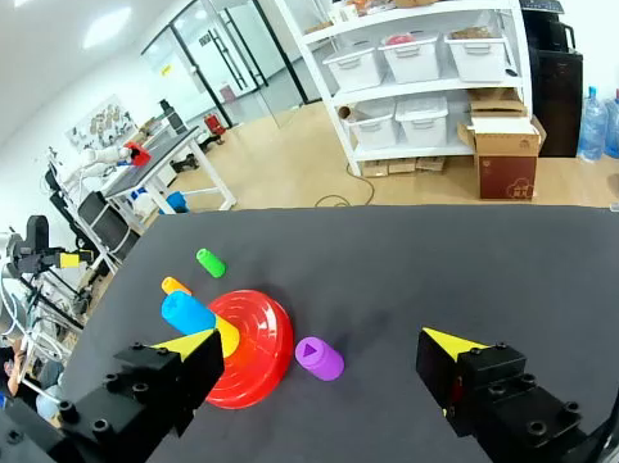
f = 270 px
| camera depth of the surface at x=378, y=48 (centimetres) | 118 |
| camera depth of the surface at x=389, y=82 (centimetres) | 130 |
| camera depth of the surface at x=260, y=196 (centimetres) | 224 |
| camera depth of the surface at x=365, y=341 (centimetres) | 28 |
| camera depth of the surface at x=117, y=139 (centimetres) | 375 |
